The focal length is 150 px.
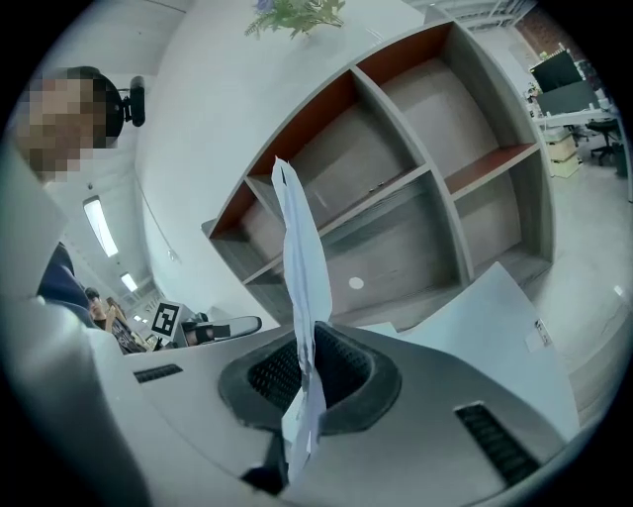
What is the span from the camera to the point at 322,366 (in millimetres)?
91

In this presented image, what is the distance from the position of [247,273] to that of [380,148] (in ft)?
1.899

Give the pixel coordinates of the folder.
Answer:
[496, 318]

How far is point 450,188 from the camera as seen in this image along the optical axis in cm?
21.2

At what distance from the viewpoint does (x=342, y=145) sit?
32.1 cm

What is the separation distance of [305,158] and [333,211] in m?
0.166

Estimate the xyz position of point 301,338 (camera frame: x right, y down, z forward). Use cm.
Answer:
(-1.1, 6.0, 9.3)

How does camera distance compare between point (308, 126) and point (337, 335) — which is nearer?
point (337, 335)

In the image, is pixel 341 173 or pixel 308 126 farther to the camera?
pixel 341 173

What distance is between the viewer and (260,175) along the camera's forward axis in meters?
0.345

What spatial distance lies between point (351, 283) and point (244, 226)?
463 mm

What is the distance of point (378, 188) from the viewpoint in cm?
30.8

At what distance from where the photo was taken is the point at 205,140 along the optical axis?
0.439 meters

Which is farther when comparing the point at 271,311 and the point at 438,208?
the point at 271,311

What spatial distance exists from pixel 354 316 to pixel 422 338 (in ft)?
0.902

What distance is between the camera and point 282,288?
24.74 inches

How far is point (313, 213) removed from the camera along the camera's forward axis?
43.5 cm

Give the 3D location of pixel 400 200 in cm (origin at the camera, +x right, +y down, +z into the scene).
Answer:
(20.3, -12.2, 32.6)
